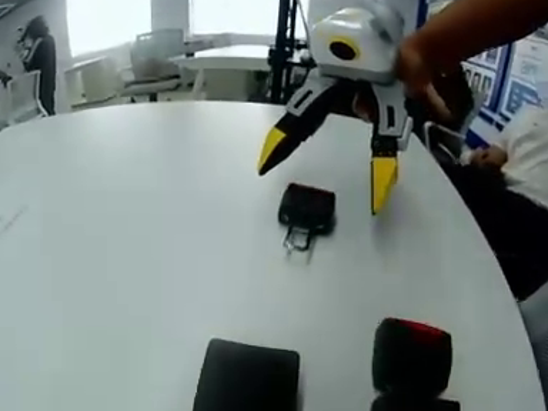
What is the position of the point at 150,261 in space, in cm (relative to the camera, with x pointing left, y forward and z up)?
(10.2, 23.3, -4.4)

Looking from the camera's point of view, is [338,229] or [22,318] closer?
[22,318]

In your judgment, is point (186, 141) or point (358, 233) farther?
point (186, 141)

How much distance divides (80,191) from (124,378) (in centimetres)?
26.1

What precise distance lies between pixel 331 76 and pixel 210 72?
2012 mm

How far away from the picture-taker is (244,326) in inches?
7.58

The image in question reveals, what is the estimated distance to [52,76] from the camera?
220.8cm

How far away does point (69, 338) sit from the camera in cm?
16.1

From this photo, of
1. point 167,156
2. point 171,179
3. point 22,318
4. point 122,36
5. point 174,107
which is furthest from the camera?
point 122,36

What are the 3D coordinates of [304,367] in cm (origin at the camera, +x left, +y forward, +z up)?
(-2.2, 17.1, -10.0)

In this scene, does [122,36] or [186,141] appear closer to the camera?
[186,141]

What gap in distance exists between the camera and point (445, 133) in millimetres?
1740

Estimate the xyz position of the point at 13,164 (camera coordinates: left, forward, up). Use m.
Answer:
(0.462, 0.407, 0.111)

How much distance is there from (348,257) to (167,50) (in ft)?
10.72

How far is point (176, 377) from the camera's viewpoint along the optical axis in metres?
0.15

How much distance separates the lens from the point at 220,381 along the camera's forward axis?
5.07 inches

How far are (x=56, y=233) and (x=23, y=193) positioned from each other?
0.15m

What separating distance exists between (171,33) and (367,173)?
10.396ft

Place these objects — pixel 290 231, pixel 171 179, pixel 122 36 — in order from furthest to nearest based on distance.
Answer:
pixel 122 36, pixel 171 179, pixel 290 231

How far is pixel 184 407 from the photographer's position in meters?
0.14

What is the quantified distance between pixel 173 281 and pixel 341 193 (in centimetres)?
22.4

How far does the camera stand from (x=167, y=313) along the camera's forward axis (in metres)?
0.19

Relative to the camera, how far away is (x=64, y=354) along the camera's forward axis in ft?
0.49
